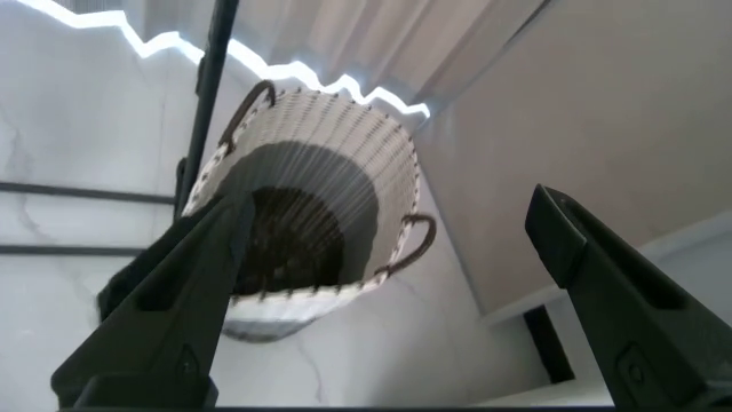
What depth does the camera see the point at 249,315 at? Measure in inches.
The point at 249,315 sits about 20 inches away.
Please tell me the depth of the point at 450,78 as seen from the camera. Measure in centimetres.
Depth: 147 centimetres.
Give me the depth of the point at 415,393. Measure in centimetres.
Depth: 96 centimetres.
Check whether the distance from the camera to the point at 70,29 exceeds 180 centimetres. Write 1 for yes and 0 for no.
0
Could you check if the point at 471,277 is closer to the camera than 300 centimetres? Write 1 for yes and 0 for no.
1
